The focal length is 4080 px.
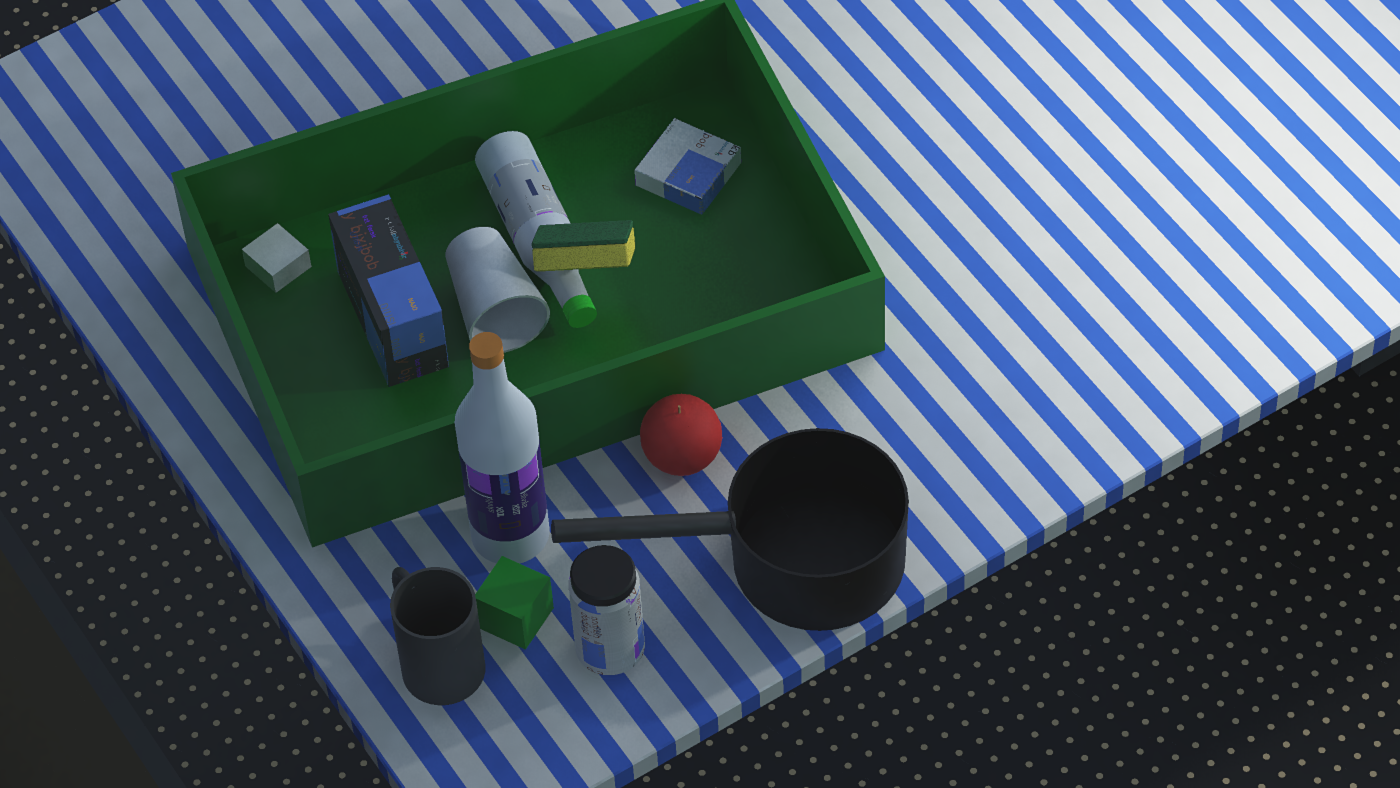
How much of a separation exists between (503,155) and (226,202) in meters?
0.28

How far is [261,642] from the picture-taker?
4.88 meters

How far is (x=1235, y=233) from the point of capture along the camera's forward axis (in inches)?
162.01

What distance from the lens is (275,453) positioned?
13.029 feet

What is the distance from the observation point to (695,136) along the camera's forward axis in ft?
13.70

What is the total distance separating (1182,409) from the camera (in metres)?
3.99

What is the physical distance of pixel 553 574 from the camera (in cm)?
390.1

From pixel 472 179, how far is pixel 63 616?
29.09 inches

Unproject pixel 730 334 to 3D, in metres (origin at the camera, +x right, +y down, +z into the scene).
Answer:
(0.029, -0.057, 3.924)

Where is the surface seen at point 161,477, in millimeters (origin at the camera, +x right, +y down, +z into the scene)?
(-663, 103, 5026)

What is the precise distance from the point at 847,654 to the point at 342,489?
504 millimetres

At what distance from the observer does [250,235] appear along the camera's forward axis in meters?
4.16

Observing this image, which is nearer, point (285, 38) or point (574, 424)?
point (574, 424)

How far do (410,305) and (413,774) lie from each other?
48.3 cm

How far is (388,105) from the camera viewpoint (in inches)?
161.31

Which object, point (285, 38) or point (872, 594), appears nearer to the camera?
point (872, 594)
